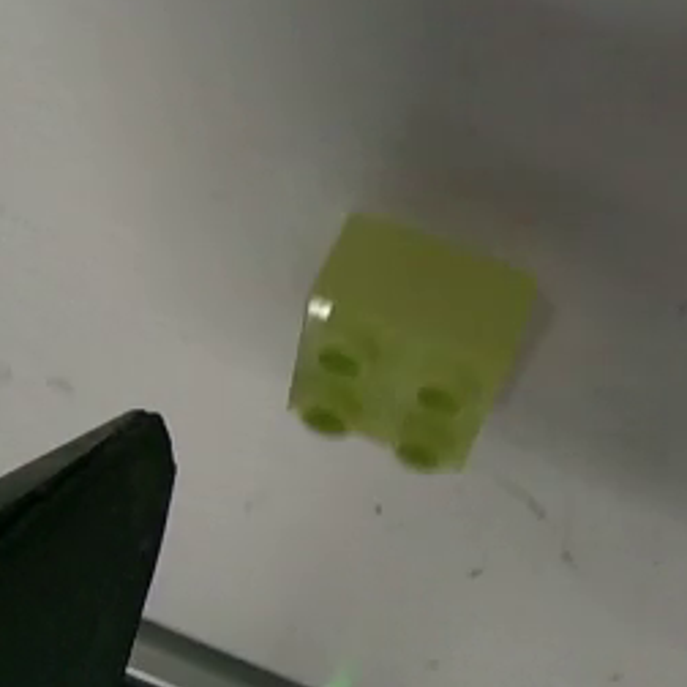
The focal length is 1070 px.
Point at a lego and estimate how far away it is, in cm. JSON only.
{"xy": [413, 339], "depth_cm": 16.0}
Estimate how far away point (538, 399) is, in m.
0.192
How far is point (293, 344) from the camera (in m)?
0.199
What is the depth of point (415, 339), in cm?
16.0
